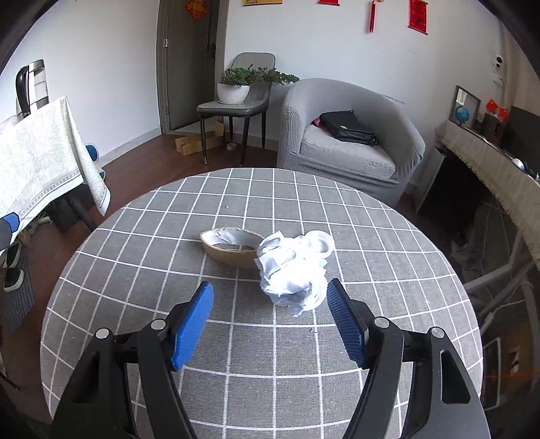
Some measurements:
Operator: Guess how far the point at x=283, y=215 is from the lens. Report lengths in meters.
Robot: around 0.242 m
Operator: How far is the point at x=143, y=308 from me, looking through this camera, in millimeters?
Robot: around 142 mm
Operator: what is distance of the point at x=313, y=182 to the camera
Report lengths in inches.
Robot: around 12.0 in
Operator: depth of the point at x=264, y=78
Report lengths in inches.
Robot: around 42.7 in
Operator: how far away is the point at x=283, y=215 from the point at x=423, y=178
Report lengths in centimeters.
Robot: around 144.9 cm
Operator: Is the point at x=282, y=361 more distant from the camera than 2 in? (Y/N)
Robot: Y
